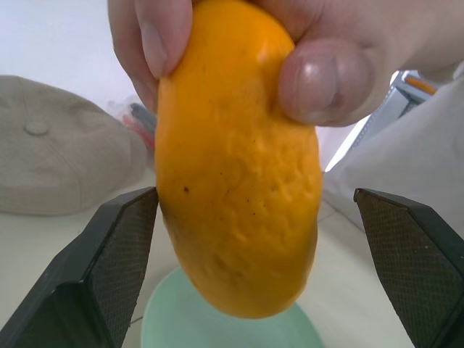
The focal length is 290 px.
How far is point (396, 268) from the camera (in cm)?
7.9
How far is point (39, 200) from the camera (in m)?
0.301
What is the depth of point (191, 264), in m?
0.090
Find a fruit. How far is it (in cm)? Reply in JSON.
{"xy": [239, 167], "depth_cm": 7.2}
